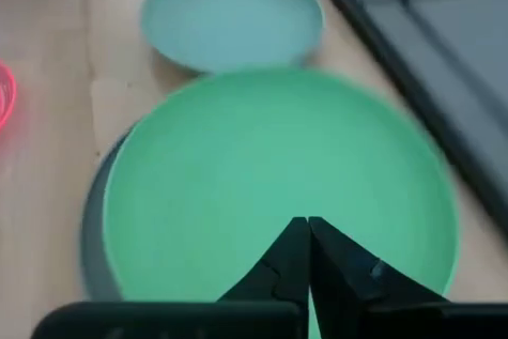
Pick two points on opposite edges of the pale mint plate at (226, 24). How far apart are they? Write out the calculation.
True size ≈ 19.3 cm
Edge pixels: (141, 24), (323, 24)
Size in pixels = 323 - 141 = 182 px
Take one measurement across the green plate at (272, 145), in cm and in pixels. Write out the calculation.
True size ≈ 23.7 cm
Edge pixels: (106, 190), (447, 177)
Size in pixels = √((447 - 106)² + (190 - 177)²) = 341 px
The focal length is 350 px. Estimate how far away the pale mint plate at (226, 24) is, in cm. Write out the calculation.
Distance from the camera = focal length · true size / size in pixels = 350 · 19.3 / 182 = 37.1 cm
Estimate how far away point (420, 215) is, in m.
0.23
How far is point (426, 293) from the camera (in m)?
0.06
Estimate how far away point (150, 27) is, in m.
0.36
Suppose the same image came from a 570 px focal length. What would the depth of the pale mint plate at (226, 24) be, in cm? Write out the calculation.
Distance from the camera = focal length · true size / size in pixels = 570 · 19.3 / 182 = 60.4 cm
